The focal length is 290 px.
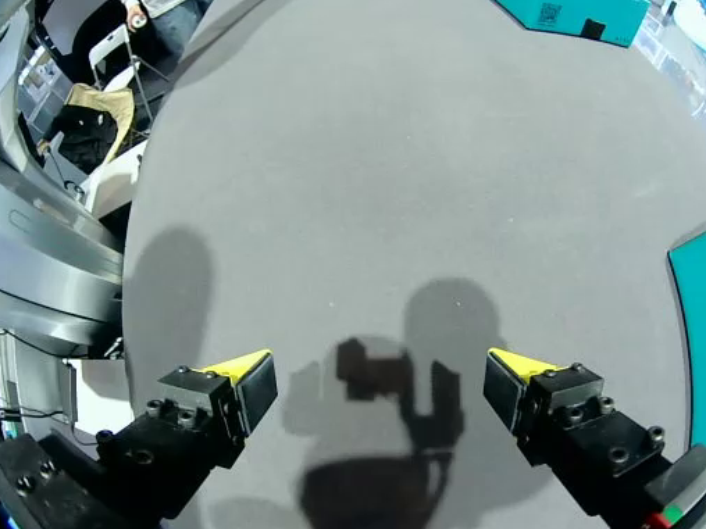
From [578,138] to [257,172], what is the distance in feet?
1.161

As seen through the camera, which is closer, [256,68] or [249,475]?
[249,475]

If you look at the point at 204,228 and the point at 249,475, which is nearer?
the point at 249,475

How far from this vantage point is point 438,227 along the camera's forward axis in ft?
0.769

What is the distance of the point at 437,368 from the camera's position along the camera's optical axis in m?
0.205

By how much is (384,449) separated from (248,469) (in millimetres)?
123

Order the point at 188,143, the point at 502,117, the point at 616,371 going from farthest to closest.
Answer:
1. the point at 188,143
2. the point at 502,117
3. the point at 616,371

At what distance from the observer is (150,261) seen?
274 mm

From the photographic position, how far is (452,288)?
219mm

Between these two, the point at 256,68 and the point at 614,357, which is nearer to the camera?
the point at 614,357

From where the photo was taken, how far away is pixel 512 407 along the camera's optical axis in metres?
0.078

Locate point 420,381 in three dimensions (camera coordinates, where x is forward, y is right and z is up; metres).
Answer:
(0.204, 0.049, -0.088)

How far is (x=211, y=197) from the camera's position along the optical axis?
281mm

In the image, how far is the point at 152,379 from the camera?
236 mm

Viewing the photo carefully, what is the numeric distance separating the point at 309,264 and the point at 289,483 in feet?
0.630

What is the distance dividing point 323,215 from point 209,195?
0.135 m

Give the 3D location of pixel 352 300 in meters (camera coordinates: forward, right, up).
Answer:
(0.229, -0.001, -0.028)

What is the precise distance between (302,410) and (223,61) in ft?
1.643

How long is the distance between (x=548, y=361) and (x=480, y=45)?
1.306ft

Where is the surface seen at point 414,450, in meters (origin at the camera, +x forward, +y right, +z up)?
(0.189, 0.043, -0.143)

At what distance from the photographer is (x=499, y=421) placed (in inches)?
7.17

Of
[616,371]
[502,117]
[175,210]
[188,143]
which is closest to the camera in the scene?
[616,371]

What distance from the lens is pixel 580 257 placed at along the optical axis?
20.5 centimetres
